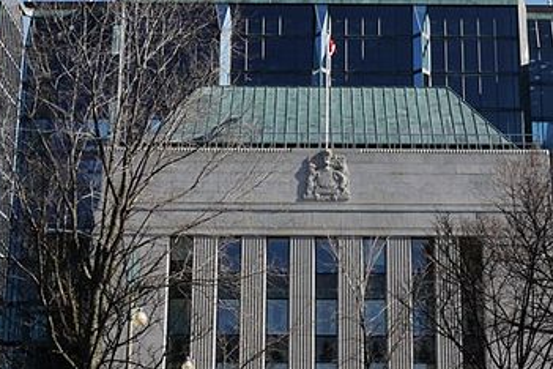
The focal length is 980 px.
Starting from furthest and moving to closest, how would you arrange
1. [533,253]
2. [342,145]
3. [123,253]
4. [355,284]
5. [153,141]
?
[342,145] > [355,284] > [153,141] > [123,253] > [533,253]

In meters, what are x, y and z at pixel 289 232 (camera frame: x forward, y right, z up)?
(56.10, 0.73, -2.75)

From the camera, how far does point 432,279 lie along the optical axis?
148ft

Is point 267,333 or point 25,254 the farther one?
point 267,333

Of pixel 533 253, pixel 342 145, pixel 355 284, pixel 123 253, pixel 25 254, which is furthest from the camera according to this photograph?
pixel 342 145

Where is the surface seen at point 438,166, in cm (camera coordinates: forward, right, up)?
(5704, 947, 106)

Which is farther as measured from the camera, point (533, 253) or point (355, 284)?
point (355, 284)

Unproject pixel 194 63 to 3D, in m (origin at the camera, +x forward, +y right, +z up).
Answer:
(23.40, -1.91, 2.81)

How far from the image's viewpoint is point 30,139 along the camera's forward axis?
26483mm

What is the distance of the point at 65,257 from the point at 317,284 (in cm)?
3611

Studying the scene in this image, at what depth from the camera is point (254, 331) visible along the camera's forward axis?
54.7m

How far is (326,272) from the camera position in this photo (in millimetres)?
55700

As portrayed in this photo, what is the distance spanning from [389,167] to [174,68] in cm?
3354

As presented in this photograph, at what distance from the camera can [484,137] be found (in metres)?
59.7

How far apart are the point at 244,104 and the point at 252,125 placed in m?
6.93

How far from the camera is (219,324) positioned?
2170 inches

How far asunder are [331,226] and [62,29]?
3434 centimetres

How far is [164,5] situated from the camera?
2401 cm

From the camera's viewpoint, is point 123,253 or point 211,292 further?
point 211,292

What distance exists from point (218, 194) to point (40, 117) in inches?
1081

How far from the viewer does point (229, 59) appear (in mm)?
69330

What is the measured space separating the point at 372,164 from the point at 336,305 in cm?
859

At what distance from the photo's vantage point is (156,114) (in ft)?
81.2
